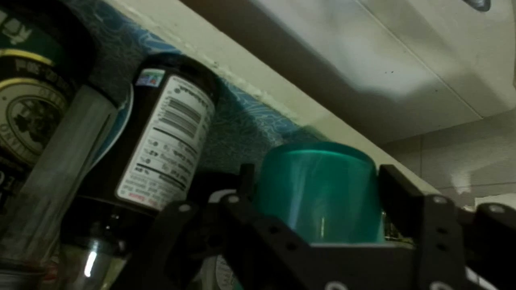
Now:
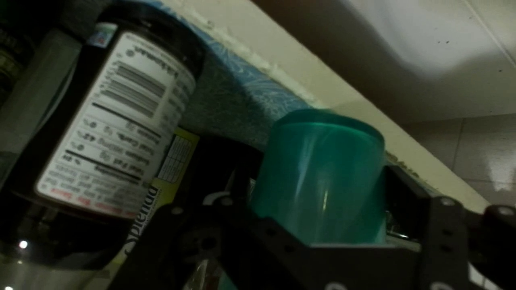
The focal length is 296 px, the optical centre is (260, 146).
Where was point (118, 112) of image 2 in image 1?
[172, 134]
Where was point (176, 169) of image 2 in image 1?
hidden
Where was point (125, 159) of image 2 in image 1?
[178, 170]
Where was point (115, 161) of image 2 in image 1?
[172, 171]
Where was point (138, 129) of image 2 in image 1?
[185, 147]
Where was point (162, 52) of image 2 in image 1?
[198, 90]
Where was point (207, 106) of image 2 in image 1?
[210, 142]
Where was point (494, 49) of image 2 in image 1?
[430, 76]
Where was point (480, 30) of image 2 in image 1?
[417, 62]
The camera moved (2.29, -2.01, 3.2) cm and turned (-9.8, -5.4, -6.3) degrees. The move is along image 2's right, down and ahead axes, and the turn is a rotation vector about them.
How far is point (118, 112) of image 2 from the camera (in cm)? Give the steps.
Same point in image 1: (172, 134)
Lens distortion: small
Corrected for the turn = (172, 134) rotated by (9.8, 5.4, 6.3) degrees = (205, 75)
Parallax in x = 205 - 118 = 87 px
Pixels from centre = 205 - 260 = -55 px
Depth = (focal length * move right - pixels from centre * move ahead) / parallax = (296 * 2.29 - (-55) * 3.2) / 87 = (677.84 - (-176)) / 87 = 853.84 / 87 = 9.8 cm
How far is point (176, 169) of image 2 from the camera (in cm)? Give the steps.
Same point in image 1: hidden, so can't triangulate
Depth ≈ 32.5 cm
